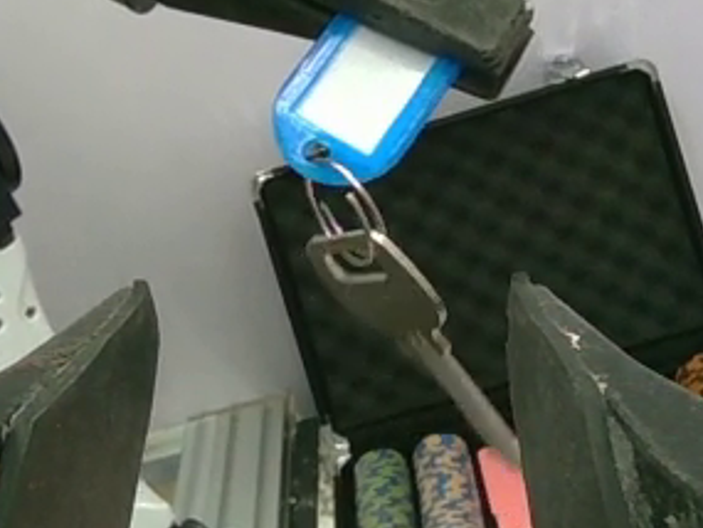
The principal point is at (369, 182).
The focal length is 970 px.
Prompt: Find the blue plastic key tag in the camera frame (x right, y down, z forward) and report its coordinates in millimeters.
Response: (-2, -13, 150)

